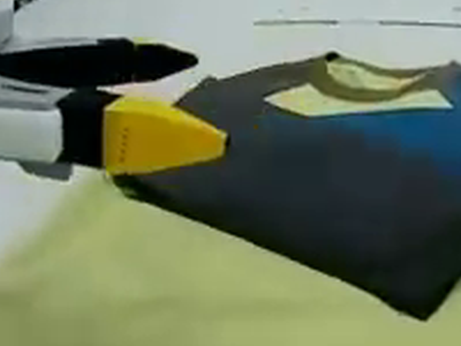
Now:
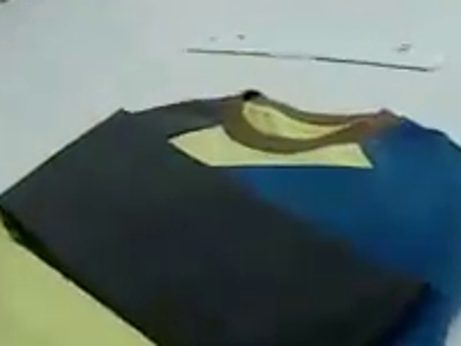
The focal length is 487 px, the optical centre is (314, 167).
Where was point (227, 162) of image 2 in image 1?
[323, 112]
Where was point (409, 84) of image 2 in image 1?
out of view
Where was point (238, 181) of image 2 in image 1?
[338, 125]
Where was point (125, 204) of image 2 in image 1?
[235, 152]
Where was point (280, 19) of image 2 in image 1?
out of view
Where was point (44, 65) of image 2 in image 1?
hidden
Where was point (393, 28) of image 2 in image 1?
out of view
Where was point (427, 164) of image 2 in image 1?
out of view
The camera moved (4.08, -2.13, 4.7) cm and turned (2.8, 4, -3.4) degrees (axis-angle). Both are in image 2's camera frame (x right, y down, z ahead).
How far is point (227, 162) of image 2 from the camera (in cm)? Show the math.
Match in image 1: (323, 112)
Lens distortion: small
With the camera's turn undone = (323, 112) rotated by (-2.8, -4, 3.4) degrees = (292, 136)
Shift in x = 292 - 227 = 65 px
Pixels from centre = 292 - 314 = -22 px
Depth = (focal length * move right - pixels from centre * move ahead) / shift = (487 * 4.08 - (-22) * 4.7) / 65 = (1986.96 - (-103.4)) / 65 = 2090.36 / 65 = 32.2 cm
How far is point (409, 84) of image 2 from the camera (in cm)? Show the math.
Match in image 1: out of view, so can't triangulate
Depth by eye: about 39.9 cm
